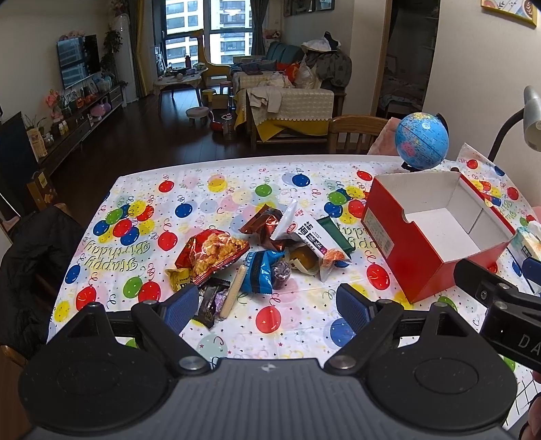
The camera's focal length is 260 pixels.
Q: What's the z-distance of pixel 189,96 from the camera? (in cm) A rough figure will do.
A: 363 cm.
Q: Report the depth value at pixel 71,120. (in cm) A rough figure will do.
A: Estimated at 215 cm.
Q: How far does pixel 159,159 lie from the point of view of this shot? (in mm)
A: 2163 mm or so.
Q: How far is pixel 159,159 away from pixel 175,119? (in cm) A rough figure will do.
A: 110 cm
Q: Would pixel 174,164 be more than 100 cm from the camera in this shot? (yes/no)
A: Yes.
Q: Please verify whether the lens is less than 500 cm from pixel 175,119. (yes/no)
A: Yes.
